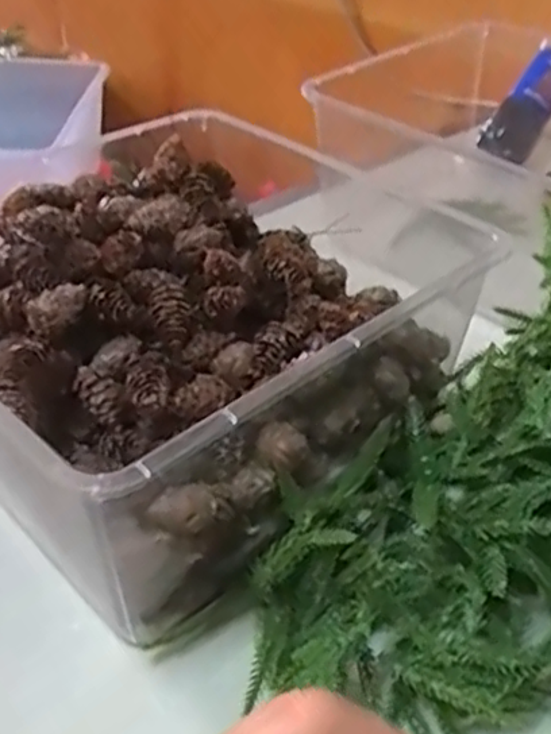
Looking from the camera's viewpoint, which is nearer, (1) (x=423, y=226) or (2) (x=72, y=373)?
(2) (x=72, y=373)

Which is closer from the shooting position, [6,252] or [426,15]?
[6,252]

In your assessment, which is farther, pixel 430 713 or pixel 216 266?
pixel 216 266

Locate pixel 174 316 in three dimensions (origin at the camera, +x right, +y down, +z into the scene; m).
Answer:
(-0.057, -0.029, 0.444)

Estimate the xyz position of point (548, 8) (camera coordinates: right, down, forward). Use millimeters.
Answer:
(470, -616, 1293)

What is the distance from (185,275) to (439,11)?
1025 mm

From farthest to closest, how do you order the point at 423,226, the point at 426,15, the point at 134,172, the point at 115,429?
1. the point at 426,15
2. the point at 423,226
3. the point at 134,172
4. the point at 115,429

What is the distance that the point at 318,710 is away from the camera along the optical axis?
0.21 m

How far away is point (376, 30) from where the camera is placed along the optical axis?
4.017 feet

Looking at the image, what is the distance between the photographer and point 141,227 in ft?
1.60

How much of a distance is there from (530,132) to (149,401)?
2.129ft

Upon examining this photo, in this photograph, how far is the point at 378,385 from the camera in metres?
0.46

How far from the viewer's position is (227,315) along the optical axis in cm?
44.9

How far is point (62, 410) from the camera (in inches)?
17.21

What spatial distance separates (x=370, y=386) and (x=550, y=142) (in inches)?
24.05

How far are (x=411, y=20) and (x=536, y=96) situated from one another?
489mm

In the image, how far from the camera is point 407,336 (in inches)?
18.05

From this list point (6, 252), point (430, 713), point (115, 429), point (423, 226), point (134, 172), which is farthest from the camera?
point (423, 226)

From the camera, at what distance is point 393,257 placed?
735mm

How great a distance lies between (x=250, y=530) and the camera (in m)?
0.43

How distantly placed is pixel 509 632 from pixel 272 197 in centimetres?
47.0

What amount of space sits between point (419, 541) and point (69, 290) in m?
0.24

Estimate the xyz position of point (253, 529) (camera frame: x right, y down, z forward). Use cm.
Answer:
(-1.2, 8.7, 43.0)
